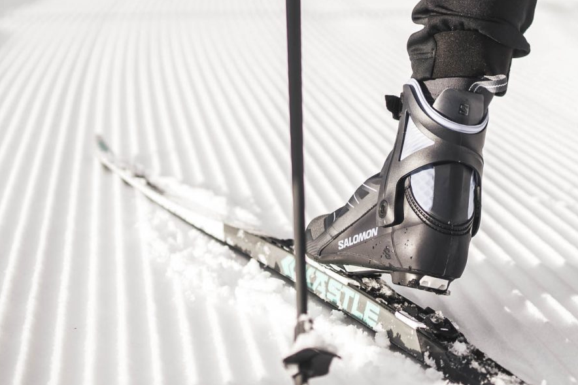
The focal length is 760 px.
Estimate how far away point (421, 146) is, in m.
0.736
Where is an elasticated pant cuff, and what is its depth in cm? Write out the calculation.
Pixel: (469, 55)
Edge pixels: (433, 54), (510, 57)
Span in the image = √((510 − 433)² + (57 − 54)²) = 77 px
Real span ≈ 7.4 cm
Depth = focal length × real span ÷ span in the image = 760 × 7.4 ÷ 77 = 73.0 cm
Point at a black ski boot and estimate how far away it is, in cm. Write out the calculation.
Pixel: (417, 189)
Edge pixels: (372, 270), (492, 76)
Span in the image = √((492 − 372)² + (270 − 76)²) = 228 px
Real span ≈ 22.1 cm
Depth = focal length × real span ÷ span in the image = 760 × 22.1 ÷ 228 = 73.7 cm
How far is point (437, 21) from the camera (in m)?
0.738
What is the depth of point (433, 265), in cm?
73.2
